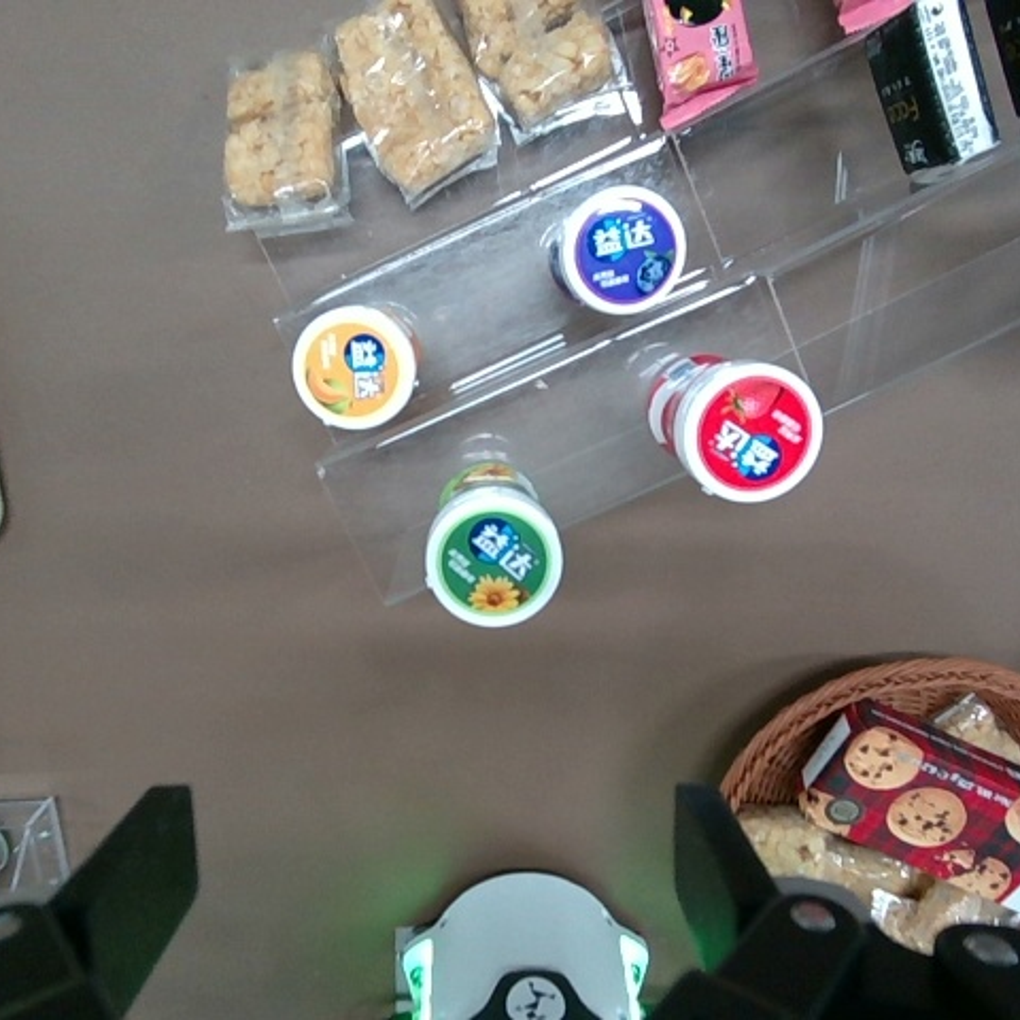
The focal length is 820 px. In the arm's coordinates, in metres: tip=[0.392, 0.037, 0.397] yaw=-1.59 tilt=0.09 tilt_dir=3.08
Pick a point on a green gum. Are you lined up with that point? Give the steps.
Green gum: pixel (494, 559)
Spot straight below the gripper: (472, 549)
Error right in the picture ≈ 0.009 m
Error up in the picture ≈ -0.005 m
Picture right, in the arm's axes = (cos(yaw), sin(yaw)) = (cos(-1.59), sin(-1.59)) = (-0.019, -1.000)
Picture up, in the arm's axes = (-sin(yaw), cos(yaw)) = (1.000, -0.019)
Move = error right · picture right + error up · picture up = 0.009 · (-0.019, -1.000) + (-0.005) · (1.000, -0.019) = (-0.005, -0.009) m
Goal = tip + move = (0.392, 0.037) + (-0.005, -0.009) = (0.387, 0.028) m
Length of the move = √((-0.005)² + (-0.009)²) = 0.010 m
Lined up (within 0.02 m)? 0.010 < 0.02, so yes
